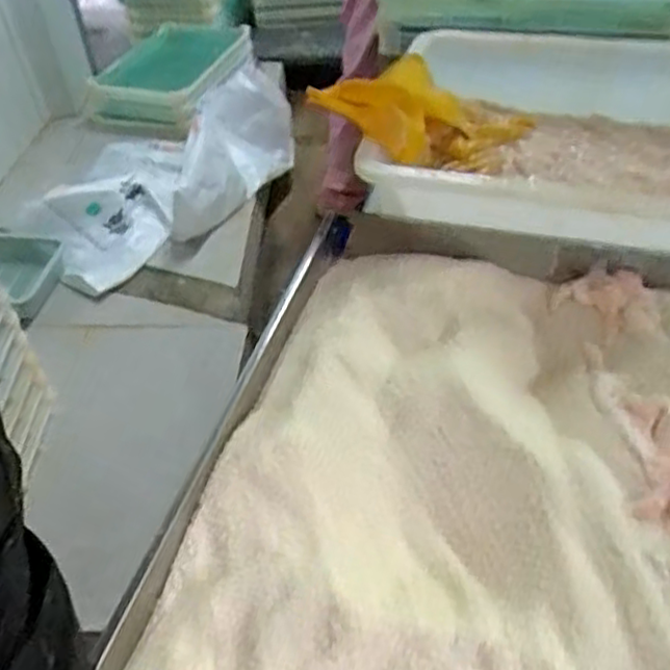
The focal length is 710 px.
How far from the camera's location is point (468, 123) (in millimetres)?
947

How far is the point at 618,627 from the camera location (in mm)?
492

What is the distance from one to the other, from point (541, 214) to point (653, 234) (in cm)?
10.9

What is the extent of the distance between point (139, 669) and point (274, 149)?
209.1 centimetres

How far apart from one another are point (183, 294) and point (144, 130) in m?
0.970

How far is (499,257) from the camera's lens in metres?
0.777

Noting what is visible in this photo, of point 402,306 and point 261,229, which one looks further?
point 261,229

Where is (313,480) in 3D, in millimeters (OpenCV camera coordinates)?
(-17, 119, 580)

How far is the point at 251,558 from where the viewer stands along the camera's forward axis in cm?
52.9

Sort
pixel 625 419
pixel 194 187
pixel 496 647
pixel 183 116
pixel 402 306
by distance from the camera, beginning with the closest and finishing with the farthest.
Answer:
pixel 496 647 < pixel 625 419 < pixel 402 306 < pixel 194 187 < pixel 183 116

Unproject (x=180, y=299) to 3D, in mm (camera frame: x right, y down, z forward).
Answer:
(-416, -97, 1911)

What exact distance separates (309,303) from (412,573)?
30.6 centimetres

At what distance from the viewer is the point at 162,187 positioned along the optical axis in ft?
6.972

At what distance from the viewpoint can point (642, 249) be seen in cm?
71.9

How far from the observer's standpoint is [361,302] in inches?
28.57

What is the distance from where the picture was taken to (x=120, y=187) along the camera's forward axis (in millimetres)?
2171

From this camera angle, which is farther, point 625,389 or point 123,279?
point 123,279

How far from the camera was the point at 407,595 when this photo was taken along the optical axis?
521 mm

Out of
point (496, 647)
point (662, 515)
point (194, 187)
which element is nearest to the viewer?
point (496, 647)

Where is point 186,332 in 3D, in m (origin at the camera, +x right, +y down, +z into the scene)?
(-0.391, -0.007, 1.873)

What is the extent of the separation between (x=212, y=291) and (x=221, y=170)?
444 mm

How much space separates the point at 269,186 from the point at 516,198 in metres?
1.719

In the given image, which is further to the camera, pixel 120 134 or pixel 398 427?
pixel 120 134
